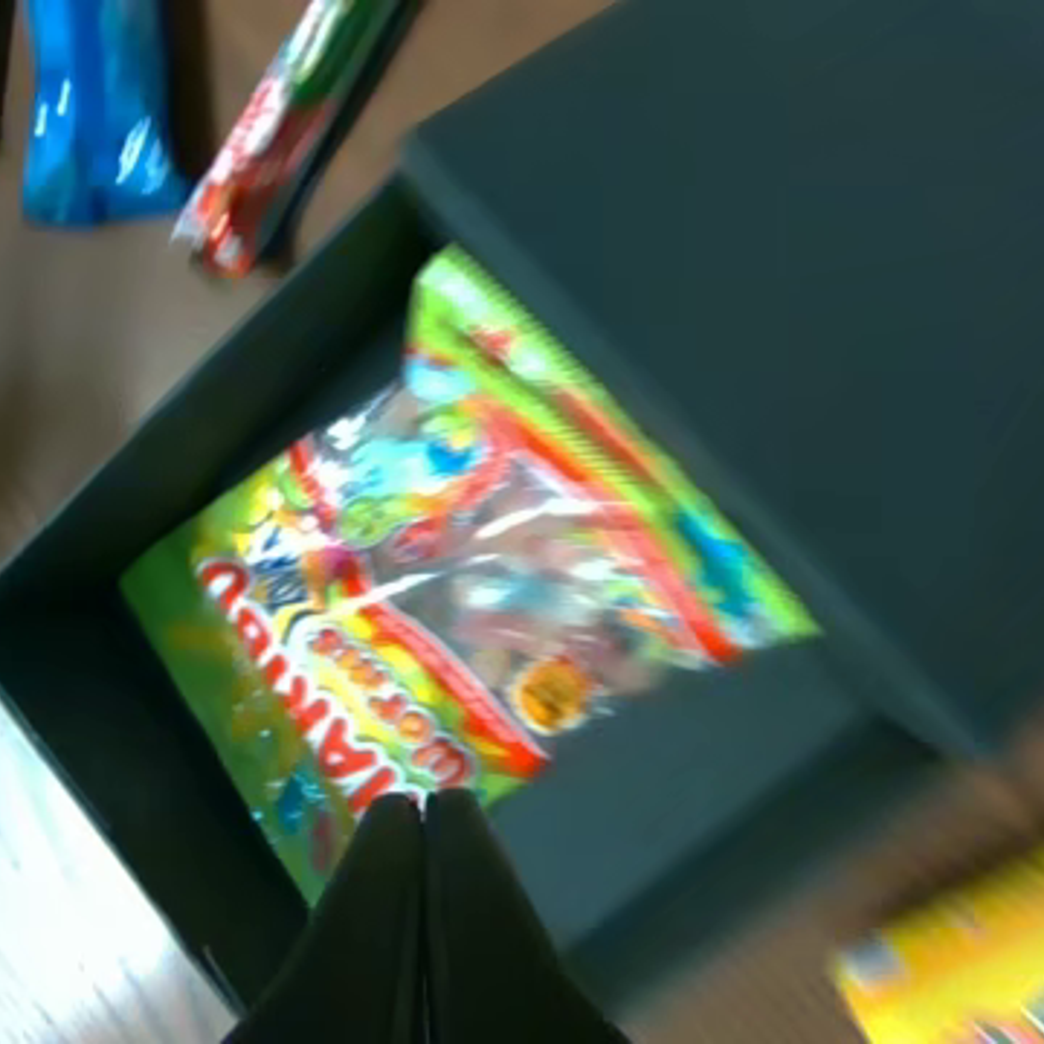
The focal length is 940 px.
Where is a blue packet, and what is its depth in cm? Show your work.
Location: (100, 158)
Edges: (33, 113), (163, 113)
Size in the image = 163 − 33 = 130 px
Physical size ≈ 4.4 cm
Distance = focal length × physical size ÷ size in the image = 940 × 4.4 ÷ 130 = 31.8 cm
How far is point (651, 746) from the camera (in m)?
0.295
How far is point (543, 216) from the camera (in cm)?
23.4
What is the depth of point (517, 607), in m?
0.278
